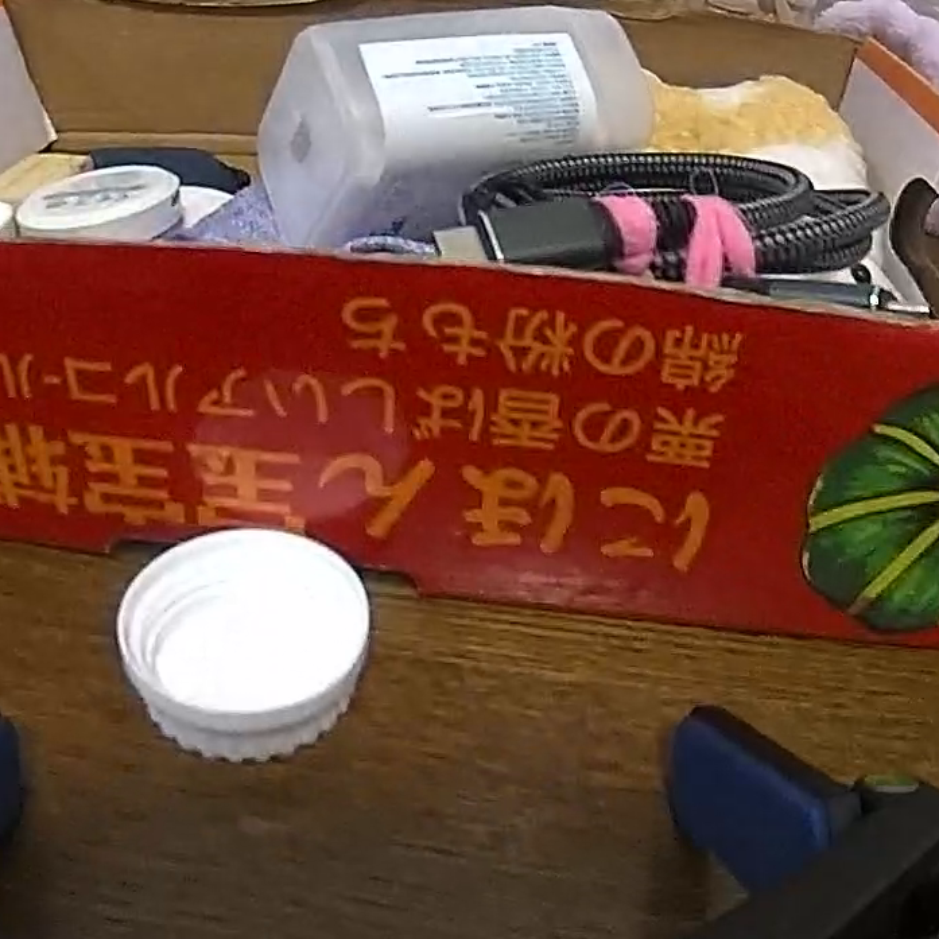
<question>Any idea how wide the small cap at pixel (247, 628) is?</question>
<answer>4.0 cm</answer>
